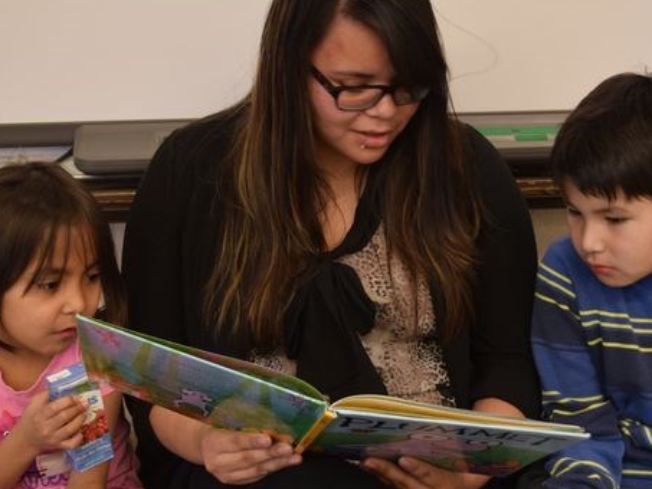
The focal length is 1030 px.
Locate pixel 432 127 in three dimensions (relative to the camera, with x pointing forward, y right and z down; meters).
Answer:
(1.32, 0.14, -0.15)

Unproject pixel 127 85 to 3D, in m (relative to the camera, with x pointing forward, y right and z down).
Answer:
(1.63, -0.31, -0.25)

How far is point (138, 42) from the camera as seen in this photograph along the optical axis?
5.30 feet

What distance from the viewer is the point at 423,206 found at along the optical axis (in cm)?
135

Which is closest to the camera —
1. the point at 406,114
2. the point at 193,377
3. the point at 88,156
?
the point at 193,377

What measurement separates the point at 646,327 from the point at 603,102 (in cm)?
29

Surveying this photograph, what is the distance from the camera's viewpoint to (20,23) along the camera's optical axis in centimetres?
158

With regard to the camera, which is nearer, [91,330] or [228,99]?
[91,330]

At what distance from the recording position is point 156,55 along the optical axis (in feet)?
5.33

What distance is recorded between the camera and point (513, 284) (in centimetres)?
143

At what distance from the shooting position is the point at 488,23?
1682 millimetres

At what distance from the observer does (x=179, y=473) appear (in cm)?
138

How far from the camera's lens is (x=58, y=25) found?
1.59m

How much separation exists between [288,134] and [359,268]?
20cm

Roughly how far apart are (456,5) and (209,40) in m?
0.40

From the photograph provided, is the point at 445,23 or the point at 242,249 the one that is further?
the point at 445,23

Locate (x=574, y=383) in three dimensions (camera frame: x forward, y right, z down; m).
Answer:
(1.35, 0.33, 0.18)

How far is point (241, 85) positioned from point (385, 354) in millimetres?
535

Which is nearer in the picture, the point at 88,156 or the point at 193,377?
the point at 193,377

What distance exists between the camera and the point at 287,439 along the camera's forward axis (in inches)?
43.4

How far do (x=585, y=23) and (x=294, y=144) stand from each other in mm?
660

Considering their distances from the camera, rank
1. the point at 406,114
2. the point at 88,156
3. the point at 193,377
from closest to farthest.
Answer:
the point at 193,377 < the point at 406,114 < the point at 88,156

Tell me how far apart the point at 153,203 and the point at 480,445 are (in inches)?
21.2
